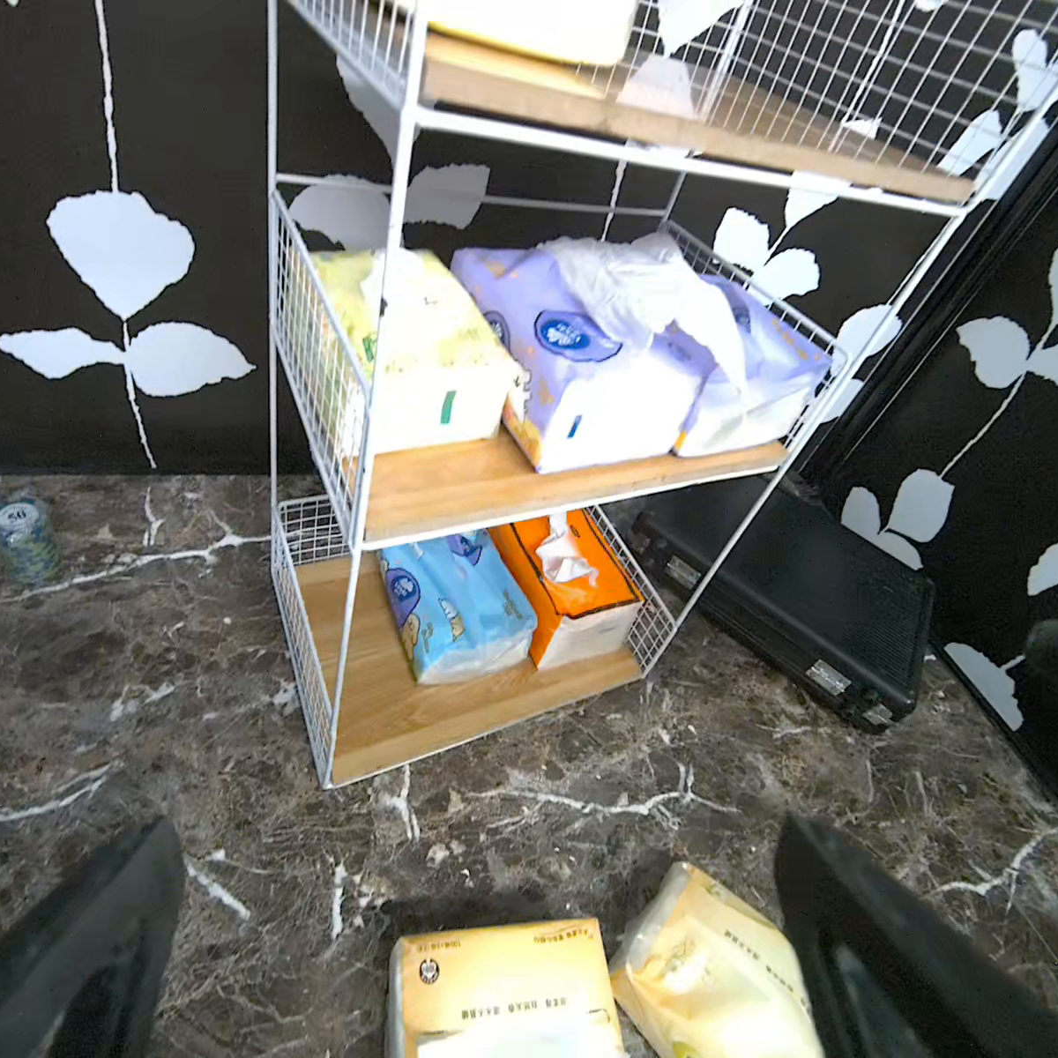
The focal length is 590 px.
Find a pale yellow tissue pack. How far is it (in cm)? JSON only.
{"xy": [501, 989], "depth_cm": 32.6}
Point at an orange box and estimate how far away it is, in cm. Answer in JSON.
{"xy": [584, 611], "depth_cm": 49.4}
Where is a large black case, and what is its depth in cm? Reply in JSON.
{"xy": [813, 597], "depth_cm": 60.0}
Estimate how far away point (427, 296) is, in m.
0.329
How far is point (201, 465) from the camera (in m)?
0.626
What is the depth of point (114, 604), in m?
0.485
